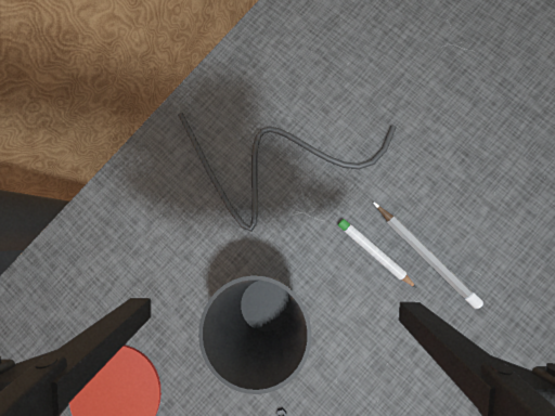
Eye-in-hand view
### Suppose you drive the end effector forward by 30 centimetres. Would you still come up short of the pencil at (431, 259)?
(A) No (B) Yes
(A) No

### What advance is still needed to bring the fingertips level with the coaster at (121, 388)?
(A) 25.3 centimetres (B) 40.3 centimetres (C) 15.9 centimetres (D) 10.0 centimetres
(C) 15.9 centimetres

### If I wanted my jaws lined up with the pencil at (431, 259), how far would I slide sideways?
(A) right by 16.0 centimetres (B) left by 16.0 centimetres
(A) right by 16.0 centimetres

### Where does the coaster at (121, 388) sit laterally compared with the fingertips?
(A) right by 16.4 centimetres (B) left by 16.4 centimetres
(B) left by 16.4 centimetres

### What is the forward (approach-axis) distance from the jaw tips to the spot at (240, 387)?
(A) 4.5 centimetres (B) 7.4 centimetres
(B) 7.4 centimetres

